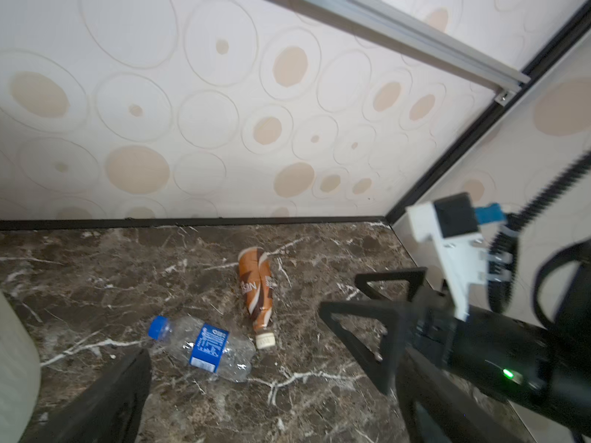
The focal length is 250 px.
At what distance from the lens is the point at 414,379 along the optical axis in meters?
0.086

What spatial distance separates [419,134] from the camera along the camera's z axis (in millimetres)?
643

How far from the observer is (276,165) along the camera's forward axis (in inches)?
21.62

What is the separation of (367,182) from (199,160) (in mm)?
460

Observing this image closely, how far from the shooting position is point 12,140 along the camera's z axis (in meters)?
0.316

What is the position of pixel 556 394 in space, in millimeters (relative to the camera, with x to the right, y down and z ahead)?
(168, 105, 178)

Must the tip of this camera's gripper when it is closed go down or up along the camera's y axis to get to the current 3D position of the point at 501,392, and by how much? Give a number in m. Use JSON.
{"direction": "down", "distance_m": 0.065}

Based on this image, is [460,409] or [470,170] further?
[470,170]

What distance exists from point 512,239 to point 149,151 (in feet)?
1.597

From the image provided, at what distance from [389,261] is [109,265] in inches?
26.05

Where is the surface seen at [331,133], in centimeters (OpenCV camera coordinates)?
(7.3, -17.6, 53.8)

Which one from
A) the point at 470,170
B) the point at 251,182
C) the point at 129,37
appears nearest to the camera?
the point at 129,37

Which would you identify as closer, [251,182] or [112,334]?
[112,334]

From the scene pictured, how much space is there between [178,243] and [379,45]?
1.620 ft

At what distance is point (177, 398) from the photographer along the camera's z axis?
336 millimetres

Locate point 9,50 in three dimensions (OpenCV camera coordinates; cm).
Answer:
(-33.2, -18.7, 25.6)

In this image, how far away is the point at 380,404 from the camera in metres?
0.457

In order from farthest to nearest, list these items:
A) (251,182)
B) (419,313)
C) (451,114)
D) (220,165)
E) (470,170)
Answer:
1. (470,170)
2. (451,114)
3. (251,182)
4. (220,165)
5. (419,313)

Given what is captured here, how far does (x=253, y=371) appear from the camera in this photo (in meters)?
0.400

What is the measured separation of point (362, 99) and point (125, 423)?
1.785 feet

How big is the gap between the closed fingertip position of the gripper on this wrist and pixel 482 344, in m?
0.184

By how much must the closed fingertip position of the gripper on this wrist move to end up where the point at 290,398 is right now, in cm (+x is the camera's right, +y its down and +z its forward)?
(0.0, 21.5, 30.7)

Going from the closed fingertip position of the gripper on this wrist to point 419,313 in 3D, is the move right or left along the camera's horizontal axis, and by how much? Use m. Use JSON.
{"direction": "right", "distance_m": 0.098}

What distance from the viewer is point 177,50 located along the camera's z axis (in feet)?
1.059

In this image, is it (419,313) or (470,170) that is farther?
(470,170)

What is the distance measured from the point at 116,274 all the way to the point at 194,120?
0.280 m

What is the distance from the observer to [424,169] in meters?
0.762
